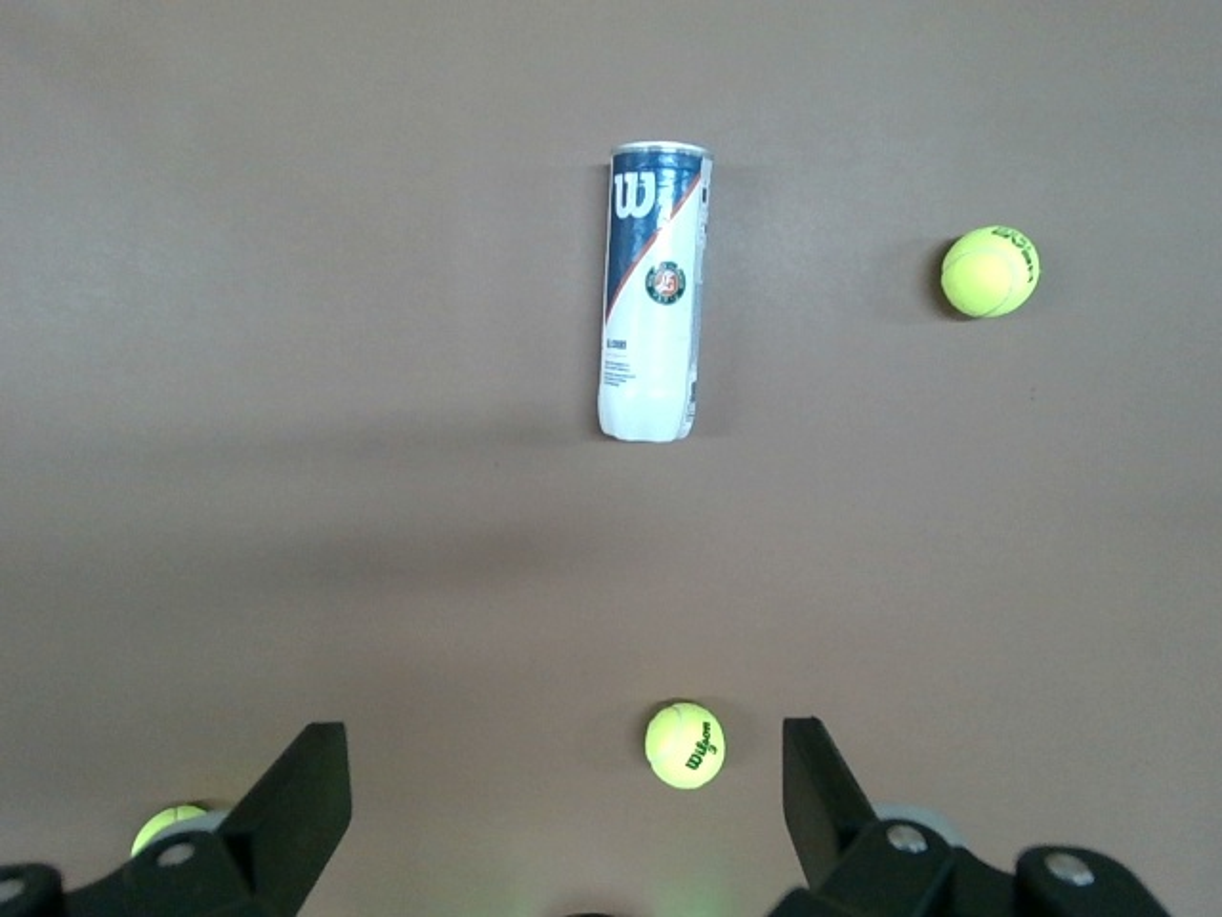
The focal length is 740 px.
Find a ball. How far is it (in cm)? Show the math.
Location: (990, 268)
Edge pixels: (990, 228), (990, 316)
Apparent size = 316 - 228 = 88 px
Actual size ≈ 6.4 cm
Depth = focal length · actual size / apparent size = 740 · 6.4 / 88 = 53.8 cm
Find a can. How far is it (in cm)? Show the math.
Location: (659, 176)
Edge pixels: (643, 439), (663, 142)
Apparent size = √((663 - 643)² + (439 - 142)²) = 298 px
Actual size ≈ 20.9 cm
Depth = focal length · actual size / apparent size = 740 · 20.9 / 298 = 51.9 cm
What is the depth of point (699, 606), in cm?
64.4
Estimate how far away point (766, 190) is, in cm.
57.7
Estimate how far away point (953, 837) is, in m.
0.691
